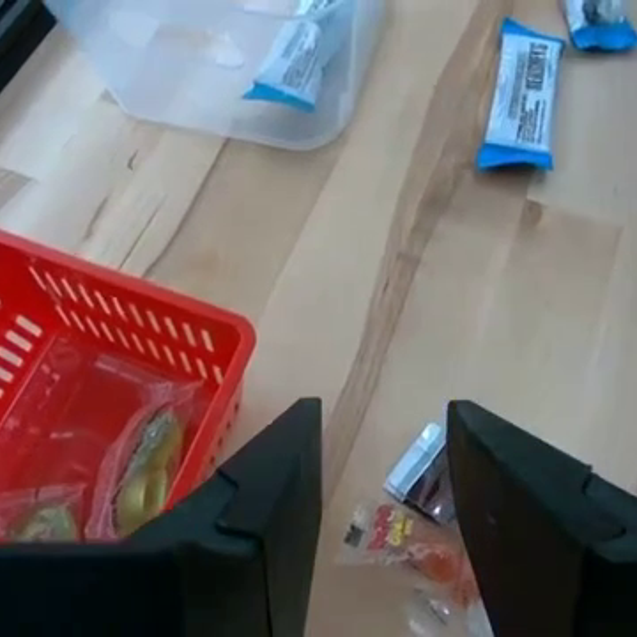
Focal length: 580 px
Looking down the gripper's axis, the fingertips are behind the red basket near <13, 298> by 10.6 centimeters.
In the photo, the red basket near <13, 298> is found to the left of the gripper.
